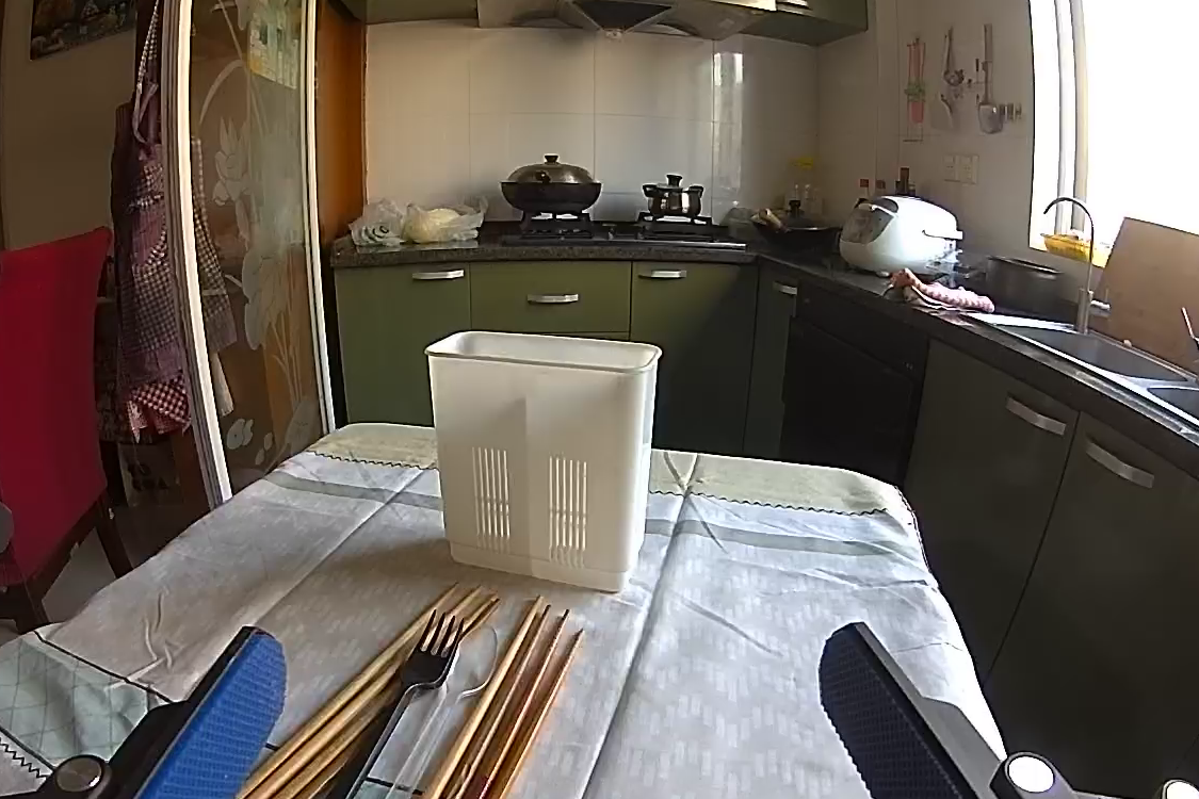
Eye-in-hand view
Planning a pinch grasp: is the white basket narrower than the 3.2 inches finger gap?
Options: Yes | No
No
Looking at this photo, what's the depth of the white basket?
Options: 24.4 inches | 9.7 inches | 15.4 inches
15.4 inches
